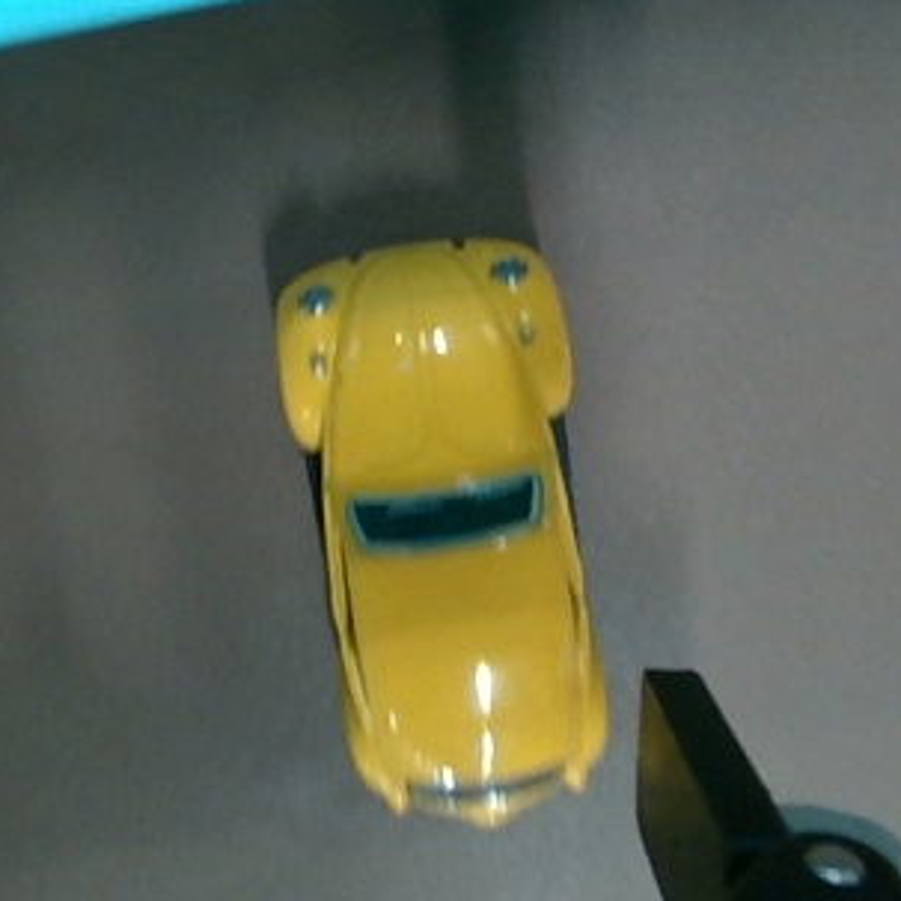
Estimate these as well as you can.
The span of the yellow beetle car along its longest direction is ten centimetres.
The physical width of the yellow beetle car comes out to four centimetres.
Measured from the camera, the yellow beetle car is eighteen centimetres away.
